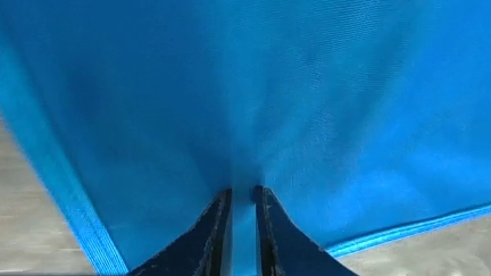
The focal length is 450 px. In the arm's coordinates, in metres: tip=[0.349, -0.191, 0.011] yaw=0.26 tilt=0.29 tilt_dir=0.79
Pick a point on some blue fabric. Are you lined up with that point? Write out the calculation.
Blue fabric: pixel (371, 43)
Going straight down, the gripper lands at: (240, 192)
Error right in the image ~ 0.038 m
Error up in the image ~ 0.051 m
Image right, in the arm's axes = (cos(yaw), sin(yaw)) = (cos(0.26), sin(0.26)) = (0.966, 0.257)
Image up, in the arm's axes = (-sin(yaw), cos(yaw)) = (-0.257, 0.966)
Move = error right * image right + error up * image up = 0.038 * (0.966, 0.257) + 0.051 * (-0.257, 0.966) = (0.024, 0.059) m
New position = tip + move = (0.349, -0.191) + (0.024, 0.059) = (0.373, -0.132) m
Length of the move = sqrt(0.024**2 + 0.059**2) = 0.064 m
Lined up (within 0.02 m)? 0.064 >= 0.02, so no
